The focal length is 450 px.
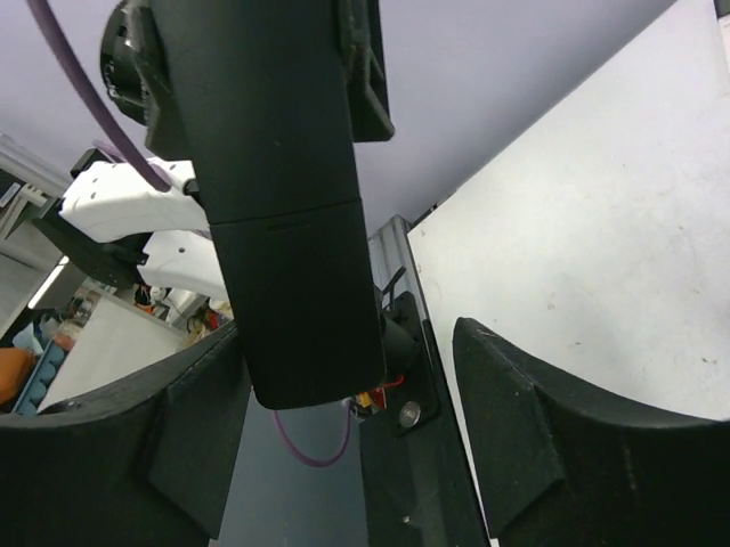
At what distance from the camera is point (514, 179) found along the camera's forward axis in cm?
59.9

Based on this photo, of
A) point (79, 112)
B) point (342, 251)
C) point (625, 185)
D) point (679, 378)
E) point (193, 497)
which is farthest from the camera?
point (79, 112)

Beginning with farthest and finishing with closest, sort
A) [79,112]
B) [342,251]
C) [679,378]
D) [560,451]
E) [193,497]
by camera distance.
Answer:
[79,112] > [679,378] > [342,251] > [193,497] > [560,451]

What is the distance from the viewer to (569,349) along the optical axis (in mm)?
409

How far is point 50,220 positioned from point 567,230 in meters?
0.515

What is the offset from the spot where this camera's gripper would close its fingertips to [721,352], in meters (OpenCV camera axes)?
(0.261, 0.039, 0.170)

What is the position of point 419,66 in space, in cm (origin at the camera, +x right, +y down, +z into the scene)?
(8.0, -29.1, 63.2)

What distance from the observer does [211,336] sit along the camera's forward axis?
0.123 meters

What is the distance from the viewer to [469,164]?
732 mm

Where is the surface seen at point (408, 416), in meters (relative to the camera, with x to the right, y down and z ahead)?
(0.052, 0.163, 0.504)

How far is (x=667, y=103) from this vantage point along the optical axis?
475 millimetres

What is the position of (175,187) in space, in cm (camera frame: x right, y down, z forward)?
(-14.1, -6.4, 33.6)

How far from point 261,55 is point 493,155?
2.243ft

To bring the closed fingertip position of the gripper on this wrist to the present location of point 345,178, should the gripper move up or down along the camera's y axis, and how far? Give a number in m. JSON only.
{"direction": "up", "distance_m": 0.041}

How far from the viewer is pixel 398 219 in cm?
77.8

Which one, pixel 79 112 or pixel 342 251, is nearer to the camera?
pixel 342 251

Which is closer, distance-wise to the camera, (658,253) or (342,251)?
(342,251)

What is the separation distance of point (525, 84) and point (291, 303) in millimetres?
663

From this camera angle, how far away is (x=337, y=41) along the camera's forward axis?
9.9 centimetres

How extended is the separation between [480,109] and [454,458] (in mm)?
498

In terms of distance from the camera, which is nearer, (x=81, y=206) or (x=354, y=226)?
(x=354, y=226)

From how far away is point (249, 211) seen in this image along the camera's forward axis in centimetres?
10.6

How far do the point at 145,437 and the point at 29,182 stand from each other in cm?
81.5

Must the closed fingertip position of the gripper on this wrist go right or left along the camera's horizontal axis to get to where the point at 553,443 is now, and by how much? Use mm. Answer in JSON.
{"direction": "right", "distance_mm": 34}

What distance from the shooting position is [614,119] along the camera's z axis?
522 millimetres

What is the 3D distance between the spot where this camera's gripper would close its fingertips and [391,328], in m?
0.383

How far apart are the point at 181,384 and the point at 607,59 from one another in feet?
2.462
